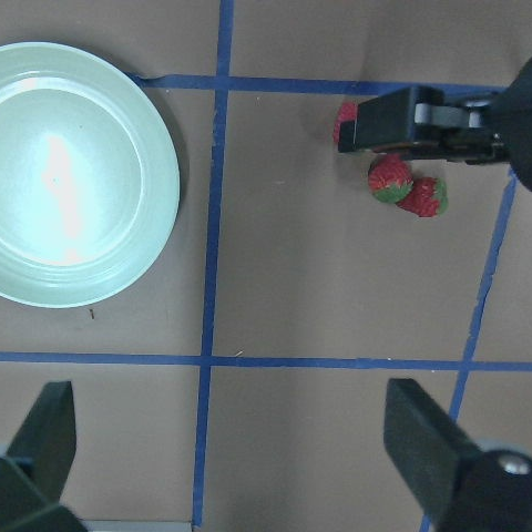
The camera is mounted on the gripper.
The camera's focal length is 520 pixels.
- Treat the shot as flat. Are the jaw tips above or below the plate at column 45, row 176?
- The jaw tips appear below the plate at column 45, row 176 in the shot.
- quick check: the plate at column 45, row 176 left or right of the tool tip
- Easy: left.
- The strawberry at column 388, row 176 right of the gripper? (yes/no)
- Yes.
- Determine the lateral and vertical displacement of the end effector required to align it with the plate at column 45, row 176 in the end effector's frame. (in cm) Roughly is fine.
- The alignment correction needed for the plate at column 45, row 176 in the gripper frame is 13 centimetres to the left and 5 centimetres up.
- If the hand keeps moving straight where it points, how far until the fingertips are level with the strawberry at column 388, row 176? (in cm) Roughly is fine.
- 25 centimetres.
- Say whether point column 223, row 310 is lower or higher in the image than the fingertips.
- Point column 223, row 310 is higher in the image.
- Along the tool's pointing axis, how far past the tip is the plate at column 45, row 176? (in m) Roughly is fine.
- 0.26 metres ahead.
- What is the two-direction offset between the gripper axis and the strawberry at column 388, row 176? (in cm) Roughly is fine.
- The gripper should go 13 centimetres to the right and 6 centimetres up.
